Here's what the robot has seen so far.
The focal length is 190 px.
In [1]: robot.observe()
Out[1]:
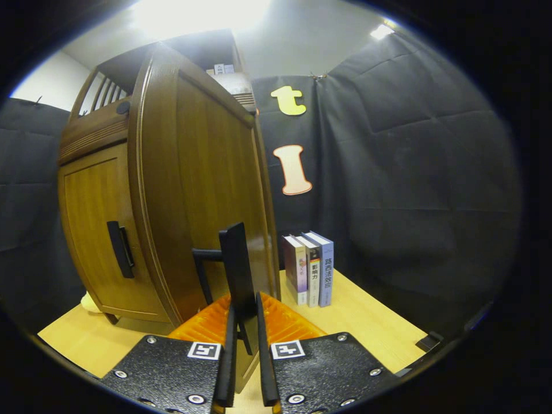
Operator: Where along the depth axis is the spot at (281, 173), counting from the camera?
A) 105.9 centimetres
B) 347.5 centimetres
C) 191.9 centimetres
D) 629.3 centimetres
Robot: A)
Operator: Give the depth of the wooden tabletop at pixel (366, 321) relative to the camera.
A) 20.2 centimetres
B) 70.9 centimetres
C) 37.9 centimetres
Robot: C)
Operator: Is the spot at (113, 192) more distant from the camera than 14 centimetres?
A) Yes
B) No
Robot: A)
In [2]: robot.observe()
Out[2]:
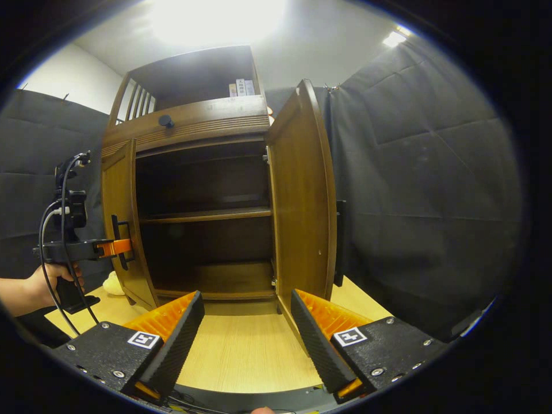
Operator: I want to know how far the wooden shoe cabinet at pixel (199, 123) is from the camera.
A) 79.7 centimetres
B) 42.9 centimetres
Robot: B)
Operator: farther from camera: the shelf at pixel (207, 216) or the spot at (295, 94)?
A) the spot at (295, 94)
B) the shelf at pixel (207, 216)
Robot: B)
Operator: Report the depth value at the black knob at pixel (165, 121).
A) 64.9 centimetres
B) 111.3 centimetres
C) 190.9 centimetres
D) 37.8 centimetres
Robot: D)
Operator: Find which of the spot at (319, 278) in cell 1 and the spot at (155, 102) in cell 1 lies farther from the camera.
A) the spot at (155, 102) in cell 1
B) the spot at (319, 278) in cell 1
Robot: B)
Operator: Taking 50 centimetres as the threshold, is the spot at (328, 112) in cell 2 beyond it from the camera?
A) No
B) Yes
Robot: B)
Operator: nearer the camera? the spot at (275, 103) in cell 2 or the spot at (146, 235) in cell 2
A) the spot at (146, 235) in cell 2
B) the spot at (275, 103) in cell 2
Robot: A)
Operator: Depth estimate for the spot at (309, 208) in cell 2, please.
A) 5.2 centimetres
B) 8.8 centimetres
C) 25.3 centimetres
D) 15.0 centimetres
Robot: C)
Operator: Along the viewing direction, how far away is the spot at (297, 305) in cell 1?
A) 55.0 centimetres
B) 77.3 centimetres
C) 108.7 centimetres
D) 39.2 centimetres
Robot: A)
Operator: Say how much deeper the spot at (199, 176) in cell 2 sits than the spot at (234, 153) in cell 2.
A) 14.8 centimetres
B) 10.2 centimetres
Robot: A)
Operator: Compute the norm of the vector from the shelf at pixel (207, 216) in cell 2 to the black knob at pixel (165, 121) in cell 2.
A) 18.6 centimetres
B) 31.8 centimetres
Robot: B)
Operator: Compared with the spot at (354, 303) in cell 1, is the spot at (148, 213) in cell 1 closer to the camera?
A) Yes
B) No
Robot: A)
